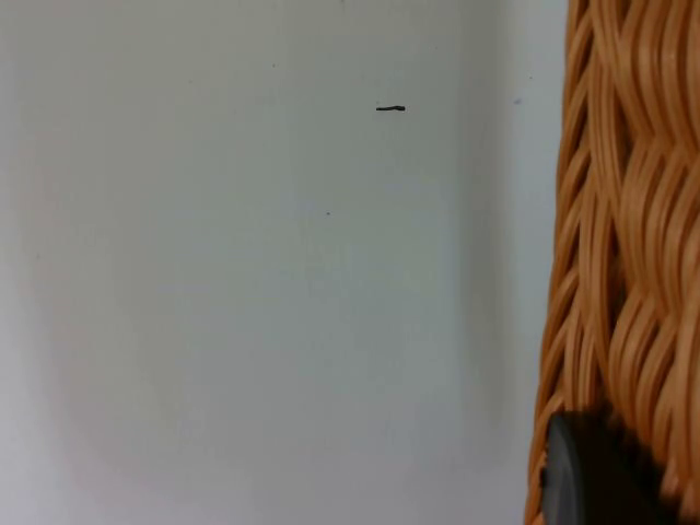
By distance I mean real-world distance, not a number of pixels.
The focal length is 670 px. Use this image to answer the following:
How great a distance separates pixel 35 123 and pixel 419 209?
0.169 m

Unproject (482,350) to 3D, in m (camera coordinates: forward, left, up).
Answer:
(0.348, -0.067, -0.039)

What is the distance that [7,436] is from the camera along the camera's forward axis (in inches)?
10.87

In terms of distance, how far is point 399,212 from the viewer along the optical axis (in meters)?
0.321

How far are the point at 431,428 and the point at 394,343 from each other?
1.99 inches

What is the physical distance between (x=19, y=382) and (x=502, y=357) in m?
0.228

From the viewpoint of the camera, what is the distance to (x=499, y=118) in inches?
13.09

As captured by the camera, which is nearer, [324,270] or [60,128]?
[60,128]

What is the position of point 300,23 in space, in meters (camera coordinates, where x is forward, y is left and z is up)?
(0.293, 0.023, 0.109)

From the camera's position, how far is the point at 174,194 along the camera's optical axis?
0.285 metres

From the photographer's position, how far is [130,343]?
0.287m

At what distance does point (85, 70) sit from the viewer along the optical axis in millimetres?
266

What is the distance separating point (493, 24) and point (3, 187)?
0.749ft

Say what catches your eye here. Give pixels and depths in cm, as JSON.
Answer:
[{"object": "table", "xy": [275, 275], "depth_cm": 30.5}]

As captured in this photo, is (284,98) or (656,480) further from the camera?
(284,98)

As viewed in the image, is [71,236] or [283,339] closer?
[71,236]

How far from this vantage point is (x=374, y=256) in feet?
1.051

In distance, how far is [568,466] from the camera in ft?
0.324
